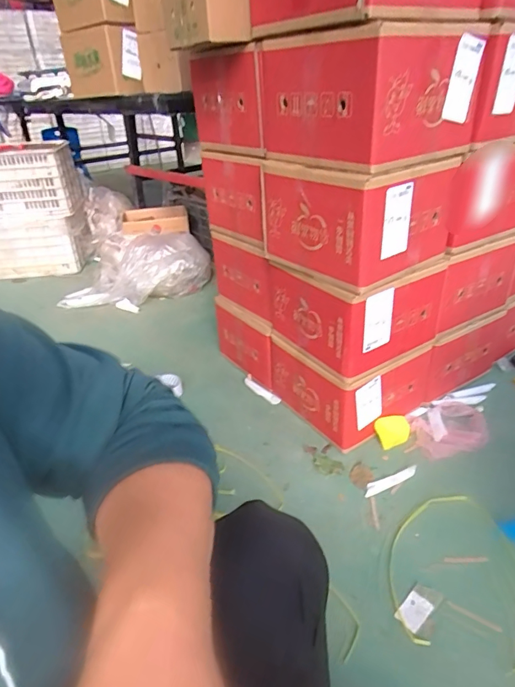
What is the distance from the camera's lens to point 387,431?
1.08 metres

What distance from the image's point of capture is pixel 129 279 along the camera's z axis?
1764mm

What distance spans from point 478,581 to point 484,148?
0.81 metres

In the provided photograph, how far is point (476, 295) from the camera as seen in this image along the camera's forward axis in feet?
3.67

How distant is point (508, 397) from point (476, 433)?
233 mm

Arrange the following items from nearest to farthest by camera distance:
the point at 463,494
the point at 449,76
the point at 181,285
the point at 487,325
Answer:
the point at 449,76, the point at 463,494, the point at 487,325, the point at 181,285

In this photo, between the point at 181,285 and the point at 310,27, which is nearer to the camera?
the point at 310,27

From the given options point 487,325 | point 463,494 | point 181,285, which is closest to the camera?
point 463,494

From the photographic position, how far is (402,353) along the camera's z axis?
102.1 centimetres

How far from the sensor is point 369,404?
1.05m

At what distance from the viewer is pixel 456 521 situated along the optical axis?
898 millimetres

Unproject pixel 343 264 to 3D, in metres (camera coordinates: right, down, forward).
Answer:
(0.165, -0.152, 0.845)

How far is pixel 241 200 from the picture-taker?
3.636 ft

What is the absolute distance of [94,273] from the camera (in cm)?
207.9

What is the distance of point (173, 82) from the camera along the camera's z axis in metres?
1.42

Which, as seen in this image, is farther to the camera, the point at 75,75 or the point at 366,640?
the point at 75,75

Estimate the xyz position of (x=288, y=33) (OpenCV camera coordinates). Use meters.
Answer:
(0.056, -0.568, 0.809)

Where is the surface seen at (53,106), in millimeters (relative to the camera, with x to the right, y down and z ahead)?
(-1021, -1184, 2205)

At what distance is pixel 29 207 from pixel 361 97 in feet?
6.07

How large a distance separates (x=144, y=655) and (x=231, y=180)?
1090 mm

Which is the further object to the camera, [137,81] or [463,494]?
[137,81]

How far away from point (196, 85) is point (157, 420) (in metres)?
1.08

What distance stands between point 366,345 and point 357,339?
0.110 feet
